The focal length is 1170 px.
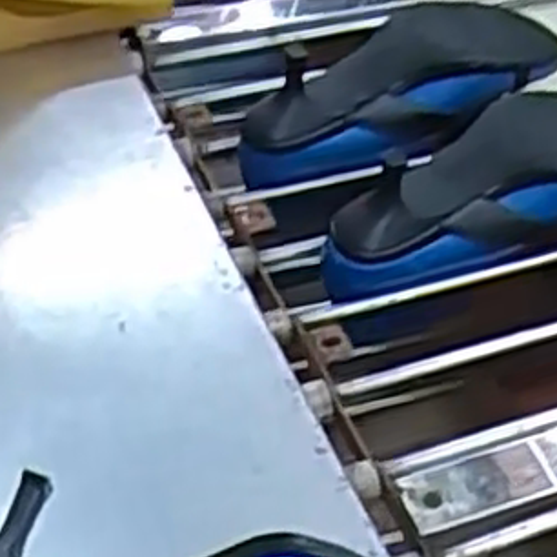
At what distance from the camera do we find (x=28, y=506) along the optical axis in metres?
0.53

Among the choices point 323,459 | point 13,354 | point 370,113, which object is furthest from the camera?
point 370,113

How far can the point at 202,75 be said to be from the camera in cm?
105.1

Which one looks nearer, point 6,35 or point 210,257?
point 210,257

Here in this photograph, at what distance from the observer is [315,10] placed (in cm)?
109.2

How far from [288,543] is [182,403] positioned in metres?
0.19

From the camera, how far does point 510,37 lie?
35.24 inches

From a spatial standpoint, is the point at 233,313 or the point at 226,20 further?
the point at 226,20

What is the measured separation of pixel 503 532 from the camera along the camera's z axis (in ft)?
2.13

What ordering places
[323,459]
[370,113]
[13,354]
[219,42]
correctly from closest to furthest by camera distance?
[323,459], [13,354], [370,113], [219,42]

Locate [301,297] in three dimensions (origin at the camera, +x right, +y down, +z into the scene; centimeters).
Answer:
(1.5, 1.3, 78.3)

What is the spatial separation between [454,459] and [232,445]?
13.7 centimetres

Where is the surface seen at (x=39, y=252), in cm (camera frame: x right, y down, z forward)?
(-15.5, -1.8, 77.4)

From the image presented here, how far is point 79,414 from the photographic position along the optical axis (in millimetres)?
657

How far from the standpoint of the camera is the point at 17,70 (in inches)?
37.02

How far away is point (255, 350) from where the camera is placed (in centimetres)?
69.3

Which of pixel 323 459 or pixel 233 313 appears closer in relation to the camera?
pixel 323 459

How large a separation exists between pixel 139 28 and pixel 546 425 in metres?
0.50

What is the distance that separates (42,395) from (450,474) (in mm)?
235

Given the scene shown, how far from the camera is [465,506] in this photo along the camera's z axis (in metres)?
0.66

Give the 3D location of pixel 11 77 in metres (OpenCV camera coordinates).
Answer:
(-0.212, -0.160, 0.942)

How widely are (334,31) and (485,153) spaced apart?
0.30 meters

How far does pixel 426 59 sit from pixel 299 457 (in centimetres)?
38.2
